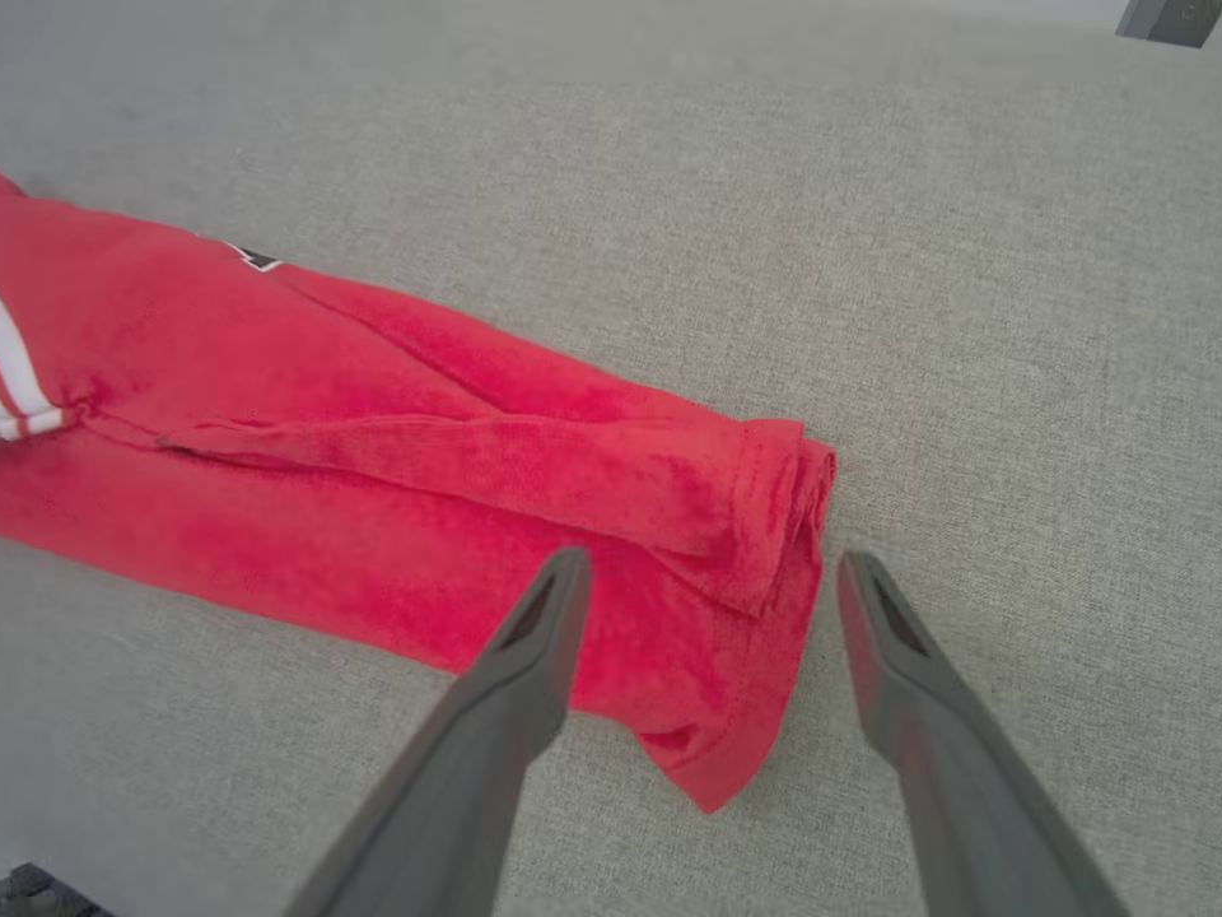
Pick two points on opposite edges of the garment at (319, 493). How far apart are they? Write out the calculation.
Actual size ≈ 12.1 cm
Edges: (279, 619), (386, 290)
Size in the image = √((386 − 279)² + (619 − 290)²) = 346 px
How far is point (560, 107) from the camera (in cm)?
28.1
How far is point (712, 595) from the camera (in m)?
0.178
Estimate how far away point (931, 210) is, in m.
0.247
